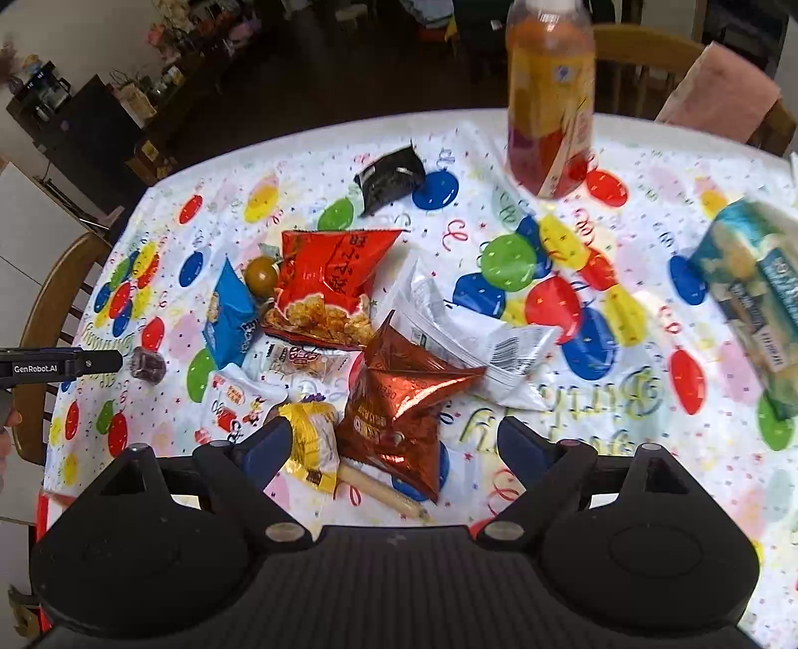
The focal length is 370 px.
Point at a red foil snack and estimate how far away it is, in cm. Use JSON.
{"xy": [325, 269], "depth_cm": 24.8}
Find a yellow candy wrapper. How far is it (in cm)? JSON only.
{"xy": [311, 463], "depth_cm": 22.0}
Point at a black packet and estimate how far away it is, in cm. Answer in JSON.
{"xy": [397, 174], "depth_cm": 30.5}
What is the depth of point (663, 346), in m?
0.213
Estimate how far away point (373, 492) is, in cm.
23.0
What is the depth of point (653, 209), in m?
0.259
